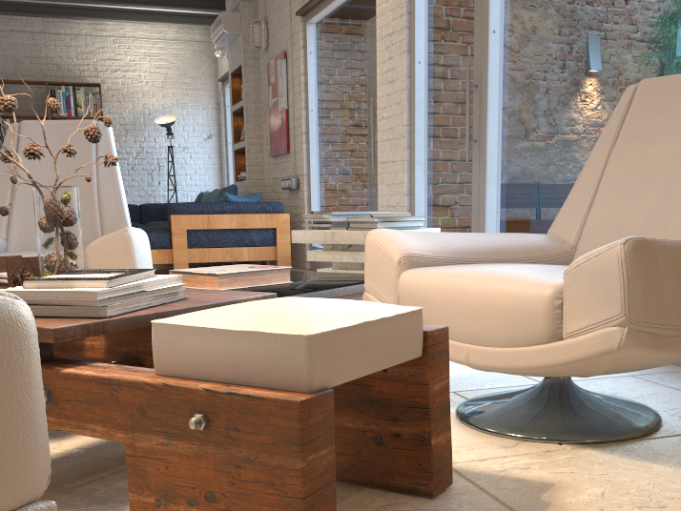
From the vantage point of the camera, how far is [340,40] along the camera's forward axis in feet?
23.4

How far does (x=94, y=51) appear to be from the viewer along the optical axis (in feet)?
38.6

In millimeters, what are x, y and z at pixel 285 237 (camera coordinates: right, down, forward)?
(-501, -151, 7806)

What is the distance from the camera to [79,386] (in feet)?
5.10

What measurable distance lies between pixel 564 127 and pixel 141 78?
29.5 feet

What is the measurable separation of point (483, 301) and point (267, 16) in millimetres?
7626

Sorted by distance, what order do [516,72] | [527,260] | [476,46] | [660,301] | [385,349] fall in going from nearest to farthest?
[385,349]
[660,301]
[527,260]
[516,72]
[476,46]

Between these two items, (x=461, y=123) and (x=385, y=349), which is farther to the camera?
(x=461, y=123)

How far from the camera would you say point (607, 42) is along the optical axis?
11.9 ft

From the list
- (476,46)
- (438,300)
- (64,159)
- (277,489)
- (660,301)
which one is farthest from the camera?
(476,46)

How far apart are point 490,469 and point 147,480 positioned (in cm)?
81

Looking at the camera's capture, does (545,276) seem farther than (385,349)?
Yes

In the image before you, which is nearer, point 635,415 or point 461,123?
point 635,415

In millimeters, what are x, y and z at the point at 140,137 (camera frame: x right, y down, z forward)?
(-2739, -1583, 11972)

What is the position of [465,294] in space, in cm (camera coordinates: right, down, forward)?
(32, 10, 212)

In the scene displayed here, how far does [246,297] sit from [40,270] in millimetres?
627

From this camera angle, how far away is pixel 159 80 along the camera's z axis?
1202 centimetres

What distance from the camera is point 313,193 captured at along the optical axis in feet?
26.1

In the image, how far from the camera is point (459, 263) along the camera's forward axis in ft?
8.29

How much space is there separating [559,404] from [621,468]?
0.38 meters

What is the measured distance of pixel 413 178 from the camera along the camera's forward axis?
554 cm

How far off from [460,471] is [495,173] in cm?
292

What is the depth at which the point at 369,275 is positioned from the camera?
2.52m
